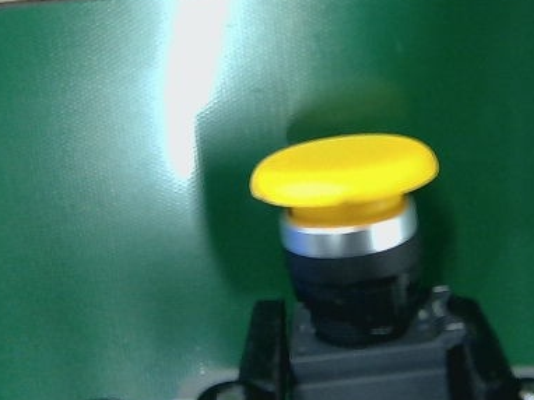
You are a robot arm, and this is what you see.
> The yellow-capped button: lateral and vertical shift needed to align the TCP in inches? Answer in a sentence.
To center the yellow-capped button on the tool axis, the gripper moves 0.3 inches to the left and 1.8 inches up.
